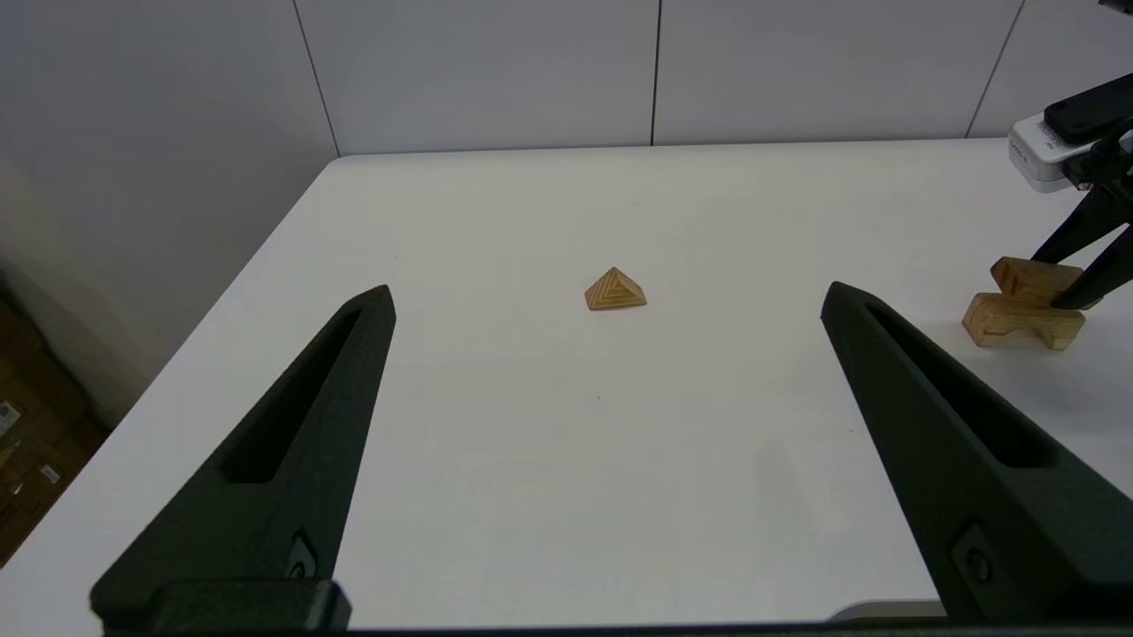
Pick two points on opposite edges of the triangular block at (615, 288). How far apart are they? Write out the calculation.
Physical span ≈ 4.4 cm
Edge pixels: (585, 292), (639, 285)
Span in pixels = sqrt((639 - 585)^2 + (292 - 285)^2) = 54 px
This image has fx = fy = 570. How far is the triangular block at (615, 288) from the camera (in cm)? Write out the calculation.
Depth = focal length * physical span / span in pixels = 570 * 4.4 / 54 = 46.4 cm
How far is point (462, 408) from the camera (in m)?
0.384
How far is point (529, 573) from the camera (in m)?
0.295
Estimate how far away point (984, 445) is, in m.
0.083
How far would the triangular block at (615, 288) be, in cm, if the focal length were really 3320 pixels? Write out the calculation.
Depth = focal length * physical span / span in pixels = 3320 * 4.4 / 54 = 270.5 cm
